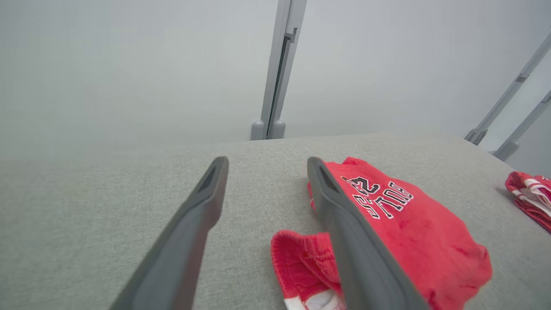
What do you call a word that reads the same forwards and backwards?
It's called a palindrome, like "level".
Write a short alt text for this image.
Two dark gripper fingers reach over a grey surface toward a crumpled red garment with black lettering.
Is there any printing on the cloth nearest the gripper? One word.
Yes
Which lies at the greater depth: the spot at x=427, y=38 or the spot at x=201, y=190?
spot at x=427, y=38
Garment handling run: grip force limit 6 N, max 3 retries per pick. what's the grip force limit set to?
6 N
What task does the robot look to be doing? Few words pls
Probably picking up or handling clothing
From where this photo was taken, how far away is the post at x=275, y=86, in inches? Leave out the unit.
23.4
